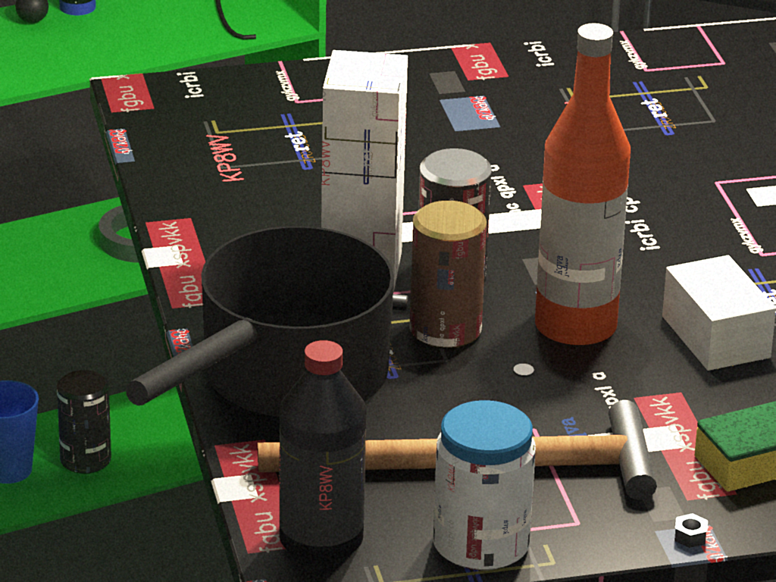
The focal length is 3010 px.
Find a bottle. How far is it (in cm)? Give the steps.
Position in the image: (583, 204)
Edges: (543, 181), (627, 187)
Size in the image = sqrt((627 - 543)^2 + (187 - 181)^2) = 84 px
Physical size ≈ 7.5 cm
Depth = focal length * physical size / size in the image = 3010 * 7.5 / 84 = 268.8 cm
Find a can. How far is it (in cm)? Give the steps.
Position in the image: (447, 274)
Edges: (445, 348), (450, 201)
Size in the image = sqrt((450 - 445)^2 + (348 - 201)^2) = 147 px
Physical size ≈ 13.4 cm
Depth = focal length * physical size / size in the image = 3010 * 13.4 / 147 = 274.4 cm
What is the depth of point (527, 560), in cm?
246.5
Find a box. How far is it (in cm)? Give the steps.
Position in the image: (365, 148)
Edges: (322, 169), (403, 172)
Size in the image = sqrt((403 - 322)^2 + (172 - 169)^2) = 81 px
Physical size ≈ 7.5 cm
Depth = focal length * physical size / size in the image = 3010 * 7.5 / 81 = 278.7 cm
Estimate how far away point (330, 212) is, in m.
2.766
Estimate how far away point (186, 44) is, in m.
3.573
